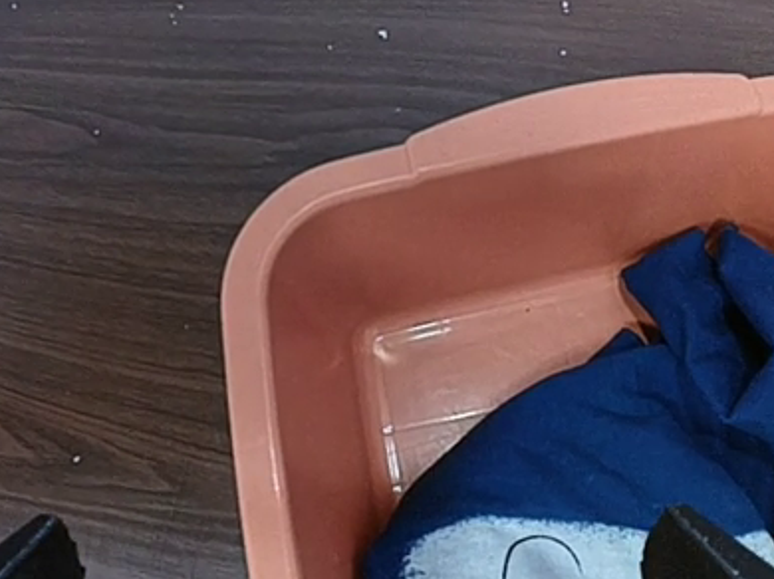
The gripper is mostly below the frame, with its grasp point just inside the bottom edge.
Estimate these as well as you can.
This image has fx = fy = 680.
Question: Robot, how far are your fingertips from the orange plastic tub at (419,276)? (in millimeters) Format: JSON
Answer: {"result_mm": 197}

